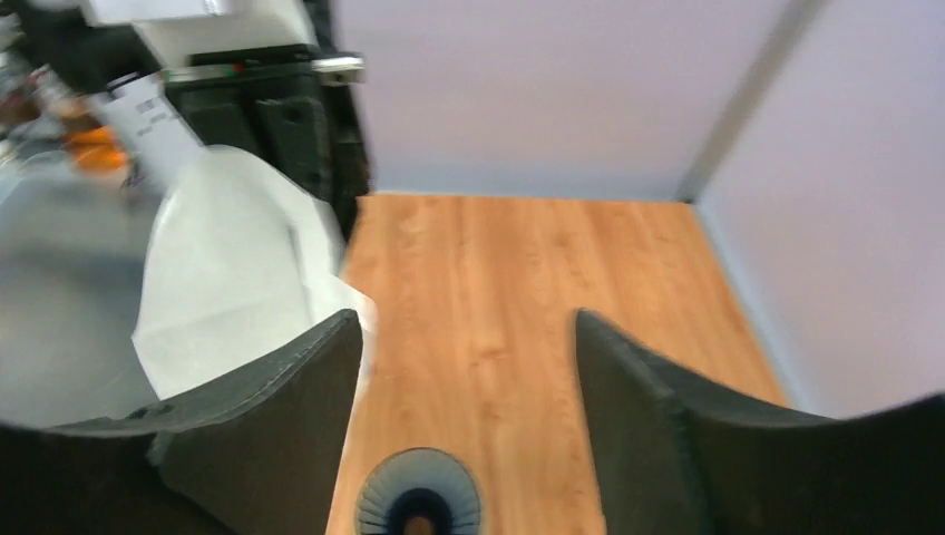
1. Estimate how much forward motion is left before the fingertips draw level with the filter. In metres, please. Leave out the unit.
0.033
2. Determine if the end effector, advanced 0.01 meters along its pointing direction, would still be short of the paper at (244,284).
yes
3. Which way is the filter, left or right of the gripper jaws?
left
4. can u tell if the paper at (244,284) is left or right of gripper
left
